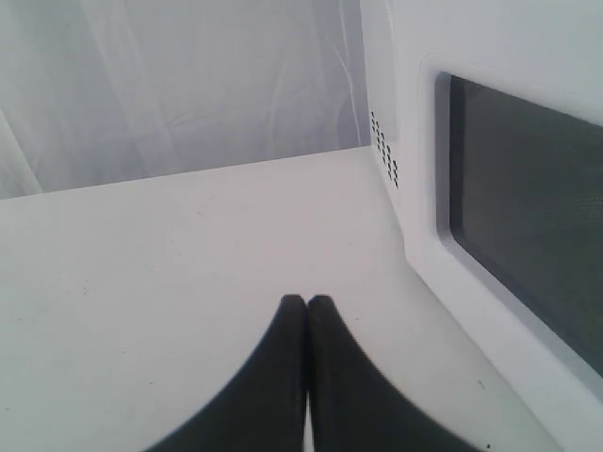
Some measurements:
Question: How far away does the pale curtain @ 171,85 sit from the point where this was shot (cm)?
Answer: 60.2

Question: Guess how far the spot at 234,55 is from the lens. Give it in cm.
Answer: 57.5

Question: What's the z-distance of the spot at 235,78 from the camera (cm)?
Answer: 59.3

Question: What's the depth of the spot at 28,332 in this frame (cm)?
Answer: 42.6

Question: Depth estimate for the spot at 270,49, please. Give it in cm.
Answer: 56.9

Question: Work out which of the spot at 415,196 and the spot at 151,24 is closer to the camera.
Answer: spot at 415,196

